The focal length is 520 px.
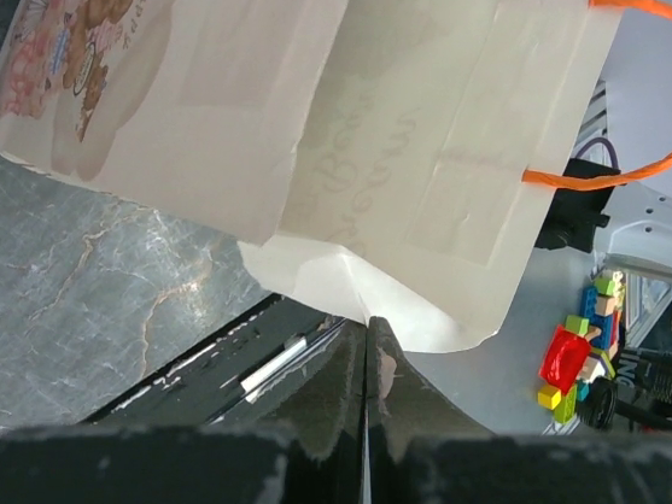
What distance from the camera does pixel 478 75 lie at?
0.230 meters

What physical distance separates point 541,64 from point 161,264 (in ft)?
0.924

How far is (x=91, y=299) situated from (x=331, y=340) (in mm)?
215

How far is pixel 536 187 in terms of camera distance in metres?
0.212

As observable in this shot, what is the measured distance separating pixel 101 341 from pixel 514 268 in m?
0.287

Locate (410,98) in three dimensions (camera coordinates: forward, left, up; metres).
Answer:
(0.241, -0.035, 0.071)

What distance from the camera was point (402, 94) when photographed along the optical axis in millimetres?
242

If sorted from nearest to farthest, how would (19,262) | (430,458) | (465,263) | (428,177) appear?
(430,458)
(465,263)
(428,177)
(19,262)

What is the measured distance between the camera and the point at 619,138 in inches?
30.10

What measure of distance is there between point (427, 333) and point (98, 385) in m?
0.277

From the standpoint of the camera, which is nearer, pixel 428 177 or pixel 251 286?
pixel 428 177

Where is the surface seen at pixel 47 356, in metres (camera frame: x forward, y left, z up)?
(0.346, 0.185, -0.067)

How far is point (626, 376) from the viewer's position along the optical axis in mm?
903

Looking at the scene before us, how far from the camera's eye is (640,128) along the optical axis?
2.407ft

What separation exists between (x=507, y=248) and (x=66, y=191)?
269 mm

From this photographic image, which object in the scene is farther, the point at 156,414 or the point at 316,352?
the point at 316,352

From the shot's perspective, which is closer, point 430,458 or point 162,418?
point 430,458

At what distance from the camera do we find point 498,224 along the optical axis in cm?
21.2

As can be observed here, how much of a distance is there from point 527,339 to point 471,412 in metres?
0.144

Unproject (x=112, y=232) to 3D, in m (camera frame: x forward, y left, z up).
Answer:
(0.356, 0.147, 0.013)

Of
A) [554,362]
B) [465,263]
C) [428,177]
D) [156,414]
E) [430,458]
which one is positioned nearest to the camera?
[430,458]

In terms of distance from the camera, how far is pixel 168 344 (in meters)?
0.397

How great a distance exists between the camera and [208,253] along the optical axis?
0.402 m
